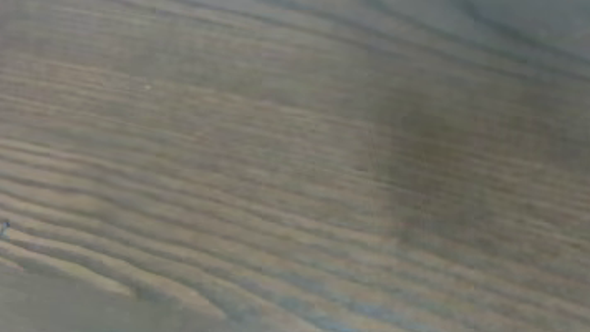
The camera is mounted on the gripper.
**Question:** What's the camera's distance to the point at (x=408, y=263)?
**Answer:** 318mm

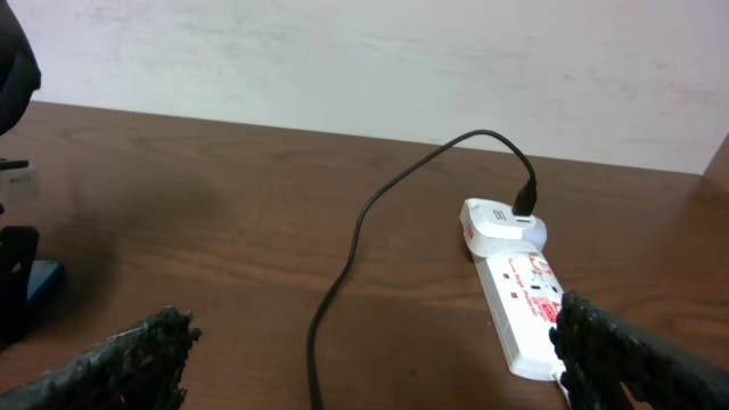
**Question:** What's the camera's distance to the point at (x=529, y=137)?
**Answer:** 585mm

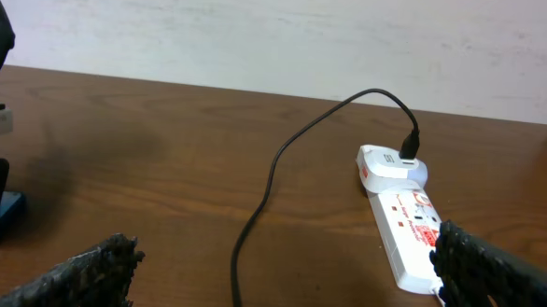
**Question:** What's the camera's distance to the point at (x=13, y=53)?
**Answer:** 583mm

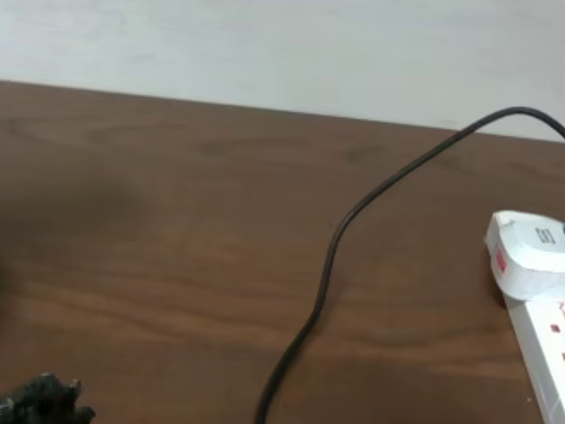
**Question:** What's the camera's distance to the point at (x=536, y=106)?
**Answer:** 558mm

